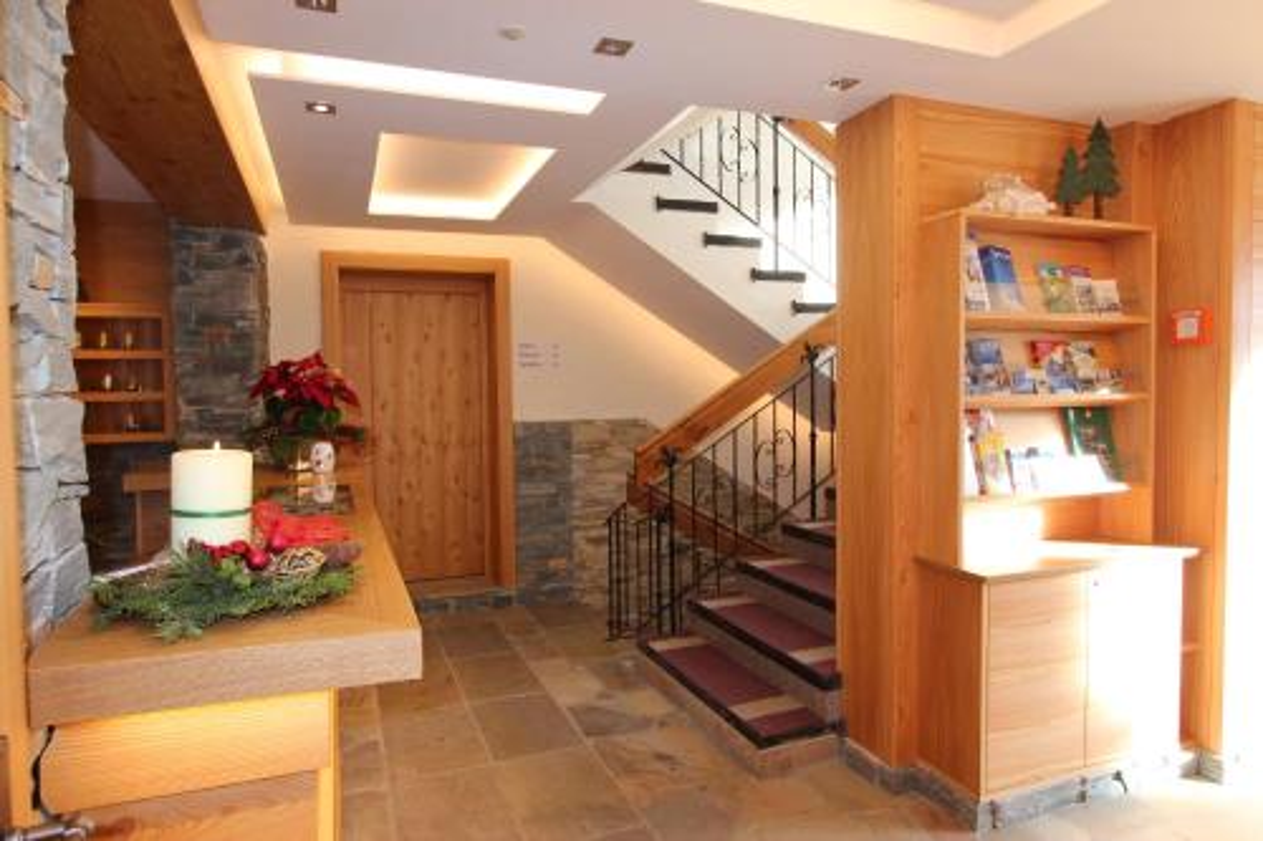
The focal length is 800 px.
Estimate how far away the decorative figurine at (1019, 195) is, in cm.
278.2
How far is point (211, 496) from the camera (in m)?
1.347
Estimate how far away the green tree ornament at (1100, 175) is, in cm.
285.9
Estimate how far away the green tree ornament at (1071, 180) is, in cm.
290.6
